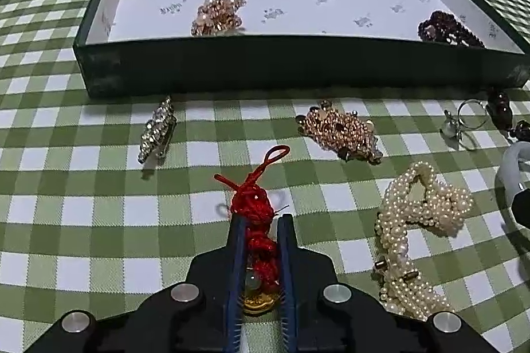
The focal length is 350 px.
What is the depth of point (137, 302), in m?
0.11
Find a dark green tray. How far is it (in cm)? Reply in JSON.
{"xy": [297, 66], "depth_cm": 18.5}
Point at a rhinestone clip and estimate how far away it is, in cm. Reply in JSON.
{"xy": [156, 129], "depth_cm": 15.7}
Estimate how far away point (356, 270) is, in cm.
13.0
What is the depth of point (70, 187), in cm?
13.9
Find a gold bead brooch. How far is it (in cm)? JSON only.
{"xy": [340, 128], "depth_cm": 17.6}
